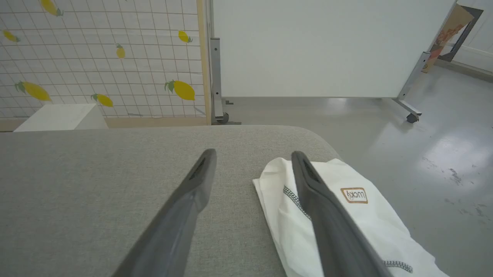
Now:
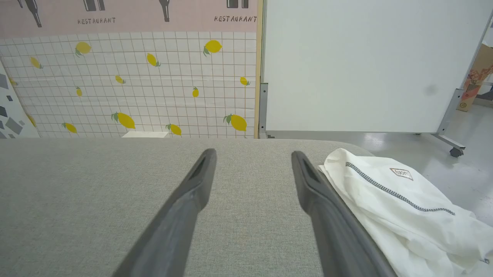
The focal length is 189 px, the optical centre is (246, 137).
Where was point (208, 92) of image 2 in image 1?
[137, 52]
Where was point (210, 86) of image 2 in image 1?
[140, 43]
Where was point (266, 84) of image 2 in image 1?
[217, 39]
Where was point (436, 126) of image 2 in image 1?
[398, 91]
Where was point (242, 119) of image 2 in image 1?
[189, 86]
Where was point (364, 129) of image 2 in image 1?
[327, 94]
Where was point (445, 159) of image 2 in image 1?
[401, 124]
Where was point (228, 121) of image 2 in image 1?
[171, 89]
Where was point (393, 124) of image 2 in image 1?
[356, 88]
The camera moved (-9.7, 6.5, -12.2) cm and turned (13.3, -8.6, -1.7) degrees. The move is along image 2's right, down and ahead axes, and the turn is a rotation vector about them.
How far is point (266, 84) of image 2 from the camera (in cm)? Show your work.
Match in image 1: (217, 39)
Lens distortion: small
Corrected for the turn = (217, 39) rotated by (-13.3, 8.6, 1.7) degrees = (249, 90)
Disparity in x = 249 - 266 = -17 px
Pixels from centre = 249 - 246 = 3 px
Depth = (focal length × move right - pixels from centre × move ahead) / disparity = (189 × (-9.7) - 3 × (-12.2)) / (-17) = (-1833.3 - (-36.6)) / (-17) = -1796.7 / (-17) = 105.7 cm
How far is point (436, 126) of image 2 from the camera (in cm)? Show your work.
Match in image 1: (398, 91)
Lens distortion: too large to triangulate
Depth by eye ≈ 115.6 cm
